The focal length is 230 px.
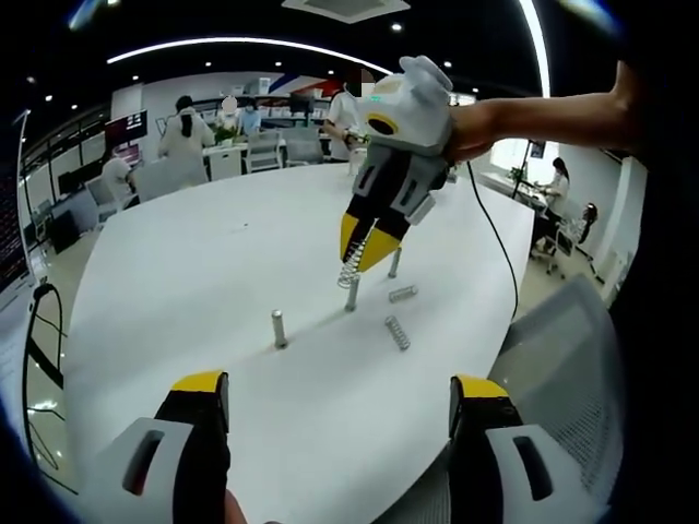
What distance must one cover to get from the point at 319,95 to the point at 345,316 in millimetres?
6855

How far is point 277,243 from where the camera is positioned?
472 mm

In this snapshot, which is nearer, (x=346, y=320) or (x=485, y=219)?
(x=346, y=320)

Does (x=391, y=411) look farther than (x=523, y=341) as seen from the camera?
No

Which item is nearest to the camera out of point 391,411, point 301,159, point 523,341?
point 391,411

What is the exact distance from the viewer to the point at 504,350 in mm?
325

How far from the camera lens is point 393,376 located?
250 millimetres

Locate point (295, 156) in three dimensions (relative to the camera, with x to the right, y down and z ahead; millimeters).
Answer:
(-474, -1128, 2016)

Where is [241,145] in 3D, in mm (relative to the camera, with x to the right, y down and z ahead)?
(-1404, -1742, 2609)

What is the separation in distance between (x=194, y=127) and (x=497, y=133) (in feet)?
8.578

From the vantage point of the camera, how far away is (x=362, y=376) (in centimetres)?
24.9

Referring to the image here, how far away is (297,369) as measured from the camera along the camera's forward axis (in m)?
0.248

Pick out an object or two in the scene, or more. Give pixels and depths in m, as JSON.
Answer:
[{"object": "spring", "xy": [350, 262], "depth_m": 0.228}]

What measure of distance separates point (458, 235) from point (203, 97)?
5785 mm

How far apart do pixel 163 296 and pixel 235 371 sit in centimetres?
21.3

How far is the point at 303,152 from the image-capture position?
2.093 meters

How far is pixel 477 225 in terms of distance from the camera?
0.719m

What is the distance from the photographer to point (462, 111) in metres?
0.168
